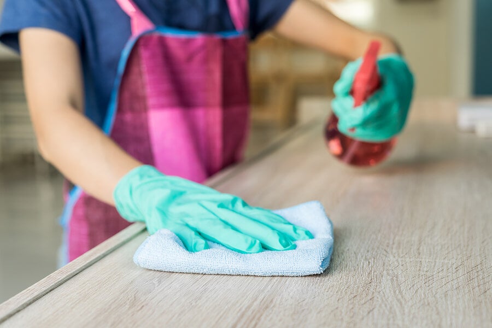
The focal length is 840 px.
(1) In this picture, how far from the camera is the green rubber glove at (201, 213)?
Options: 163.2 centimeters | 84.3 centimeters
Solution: 84.3 centimeters
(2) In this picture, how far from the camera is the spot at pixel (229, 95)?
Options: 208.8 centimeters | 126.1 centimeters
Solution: 126.1 centimeters
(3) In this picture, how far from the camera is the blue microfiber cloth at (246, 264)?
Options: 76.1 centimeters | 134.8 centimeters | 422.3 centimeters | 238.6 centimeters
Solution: 76.1 centimeters
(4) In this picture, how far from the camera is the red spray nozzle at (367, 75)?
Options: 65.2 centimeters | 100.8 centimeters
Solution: 100.8 centimeters
